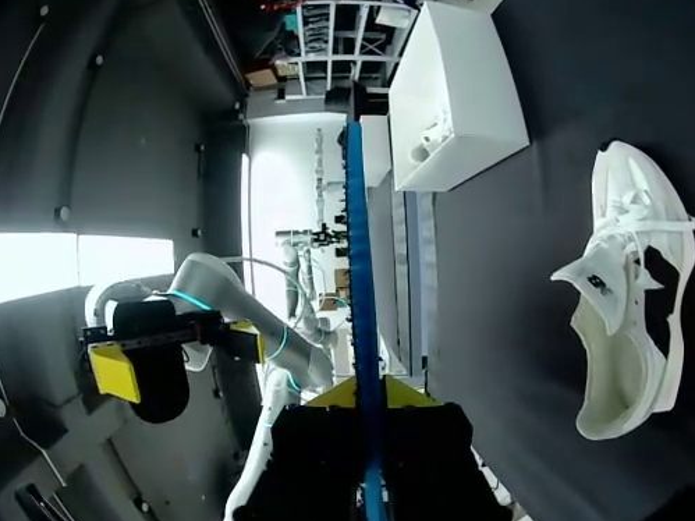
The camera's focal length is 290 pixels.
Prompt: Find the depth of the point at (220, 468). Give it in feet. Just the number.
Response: 12.3

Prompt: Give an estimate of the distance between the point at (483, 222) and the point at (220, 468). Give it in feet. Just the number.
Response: 17.9

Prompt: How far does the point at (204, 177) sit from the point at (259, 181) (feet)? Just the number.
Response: 3.5

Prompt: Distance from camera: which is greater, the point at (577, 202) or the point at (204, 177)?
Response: point at (204, 177)

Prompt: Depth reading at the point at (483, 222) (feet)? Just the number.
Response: 1.8

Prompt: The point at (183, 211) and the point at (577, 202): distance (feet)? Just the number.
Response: 15.7

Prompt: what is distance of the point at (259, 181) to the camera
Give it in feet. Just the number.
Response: 15.4

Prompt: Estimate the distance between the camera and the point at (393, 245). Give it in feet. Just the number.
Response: 4.8

